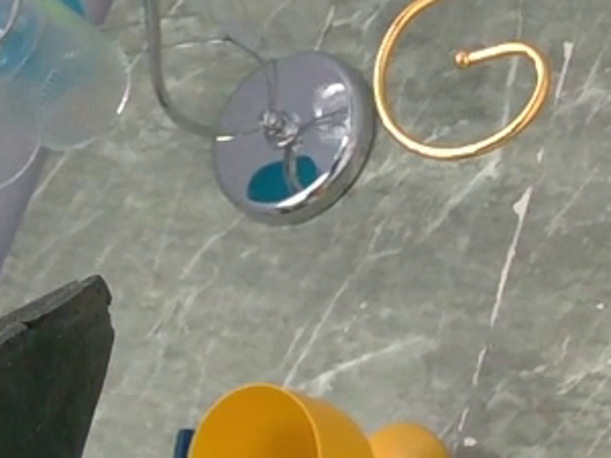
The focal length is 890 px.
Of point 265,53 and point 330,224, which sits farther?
point 330,224

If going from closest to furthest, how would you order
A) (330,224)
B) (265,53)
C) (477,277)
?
1. (265,53)
2. (477,277)
3. (330,224)

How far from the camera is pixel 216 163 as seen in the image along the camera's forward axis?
74.7 cm

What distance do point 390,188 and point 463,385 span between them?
163mm

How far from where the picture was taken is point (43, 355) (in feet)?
0.417

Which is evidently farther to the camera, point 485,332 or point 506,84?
point 506,84

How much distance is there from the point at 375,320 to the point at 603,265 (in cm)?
16.9

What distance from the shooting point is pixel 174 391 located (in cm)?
72.0

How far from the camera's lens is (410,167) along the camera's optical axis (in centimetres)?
66.2

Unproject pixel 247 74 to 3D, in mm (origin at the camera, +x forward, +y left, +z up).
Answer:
(785, 49, 137)

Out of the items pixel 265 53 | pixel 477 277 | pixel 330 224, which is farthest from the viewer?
pixel 330 224

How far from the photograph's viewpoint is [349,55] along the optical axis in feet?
2.389

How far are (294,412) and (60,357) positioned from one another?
1.242 ft

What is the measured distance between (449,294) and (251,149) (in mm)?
217

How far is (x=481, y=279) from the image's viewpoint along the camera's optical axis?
60.3 centimetres

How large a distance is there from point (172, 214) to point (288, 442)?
1.022ft

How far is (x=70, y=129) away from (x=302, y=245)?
0.870 feet

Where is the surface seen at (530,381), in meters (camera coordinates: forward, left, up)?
(0.561, -0.145, -0.098)

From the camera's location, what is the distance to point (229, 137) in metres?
0.747

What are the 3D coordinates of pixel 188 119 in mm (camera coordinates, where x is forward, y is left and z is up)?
(790, 101, 98)

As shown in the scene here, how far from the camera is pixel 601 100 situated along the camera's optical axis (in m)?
0.593

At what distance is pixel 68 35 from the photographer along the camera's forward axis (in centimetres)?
43.9
